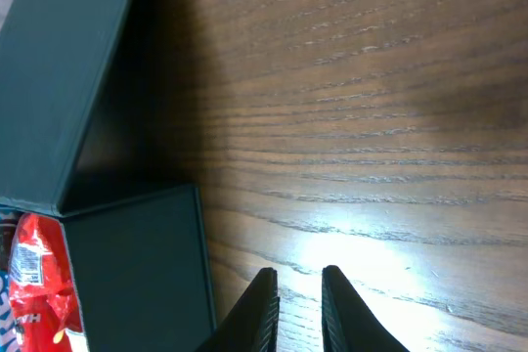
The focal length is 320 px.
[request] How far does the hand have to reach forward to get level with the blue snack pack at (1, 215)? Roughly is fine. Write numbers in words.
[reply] One hundred twenty-six millimetres
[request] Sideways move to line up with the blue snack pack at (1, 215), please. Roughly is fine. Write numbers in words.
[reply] Left two hundred nineteen millimetres
